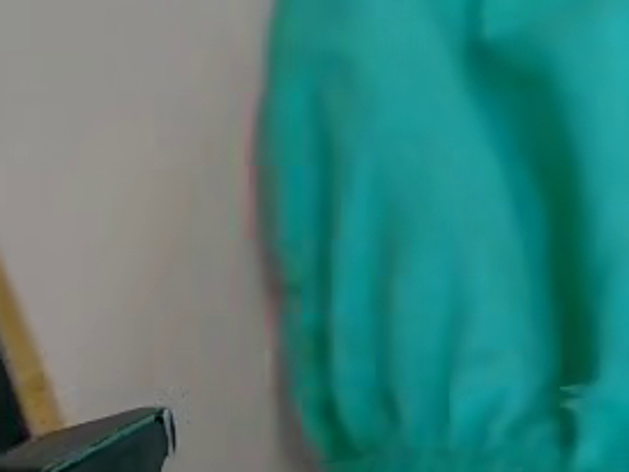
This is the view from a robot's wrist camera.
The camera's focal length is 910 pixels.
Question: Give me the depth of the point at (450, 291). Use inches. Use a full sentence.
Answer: The estimated depth of the point at (450, 291) from the camera is 6.1 inches.

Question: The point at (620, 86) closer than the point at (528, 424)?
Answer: No.

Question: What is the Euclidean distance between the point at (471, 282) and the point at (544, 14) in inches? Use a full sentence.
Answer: A straight line from the point at (471, 282) to the point at (544, 14) would be 2.7 inches long.

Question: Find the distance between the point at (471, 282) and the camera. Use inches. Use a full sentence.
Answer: The distance between the lens and the point at (471, 282) is 6.1 inches.

